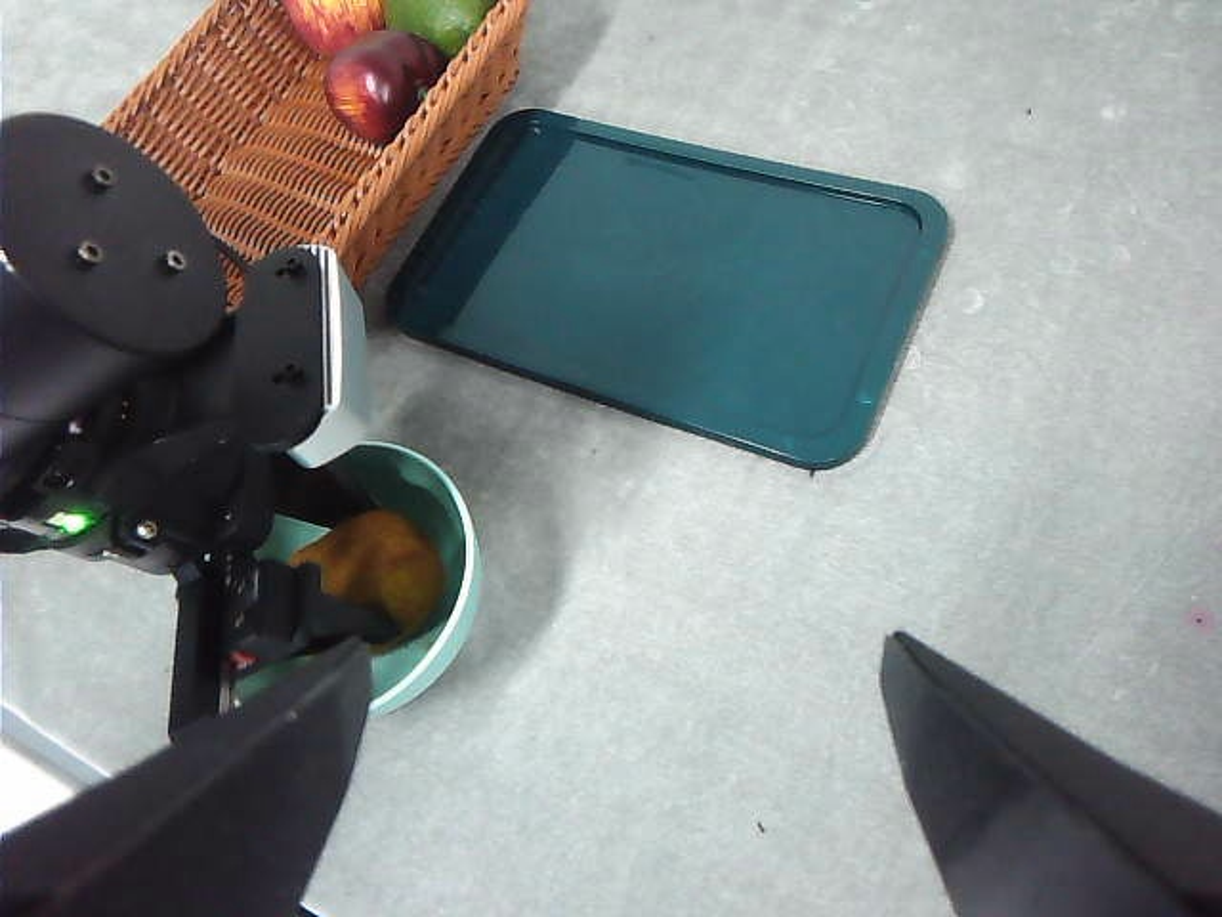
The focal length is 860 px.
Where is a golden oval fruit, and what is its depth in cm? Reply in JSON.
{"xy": [375, 562], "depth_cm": 35.1}
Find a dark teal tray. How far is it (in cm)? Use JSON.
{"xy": [688, 277], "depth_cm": 44.4}
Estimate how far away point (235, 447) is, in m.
0.267
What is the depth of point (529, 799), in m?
0.350
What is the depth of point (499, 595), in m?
0.390
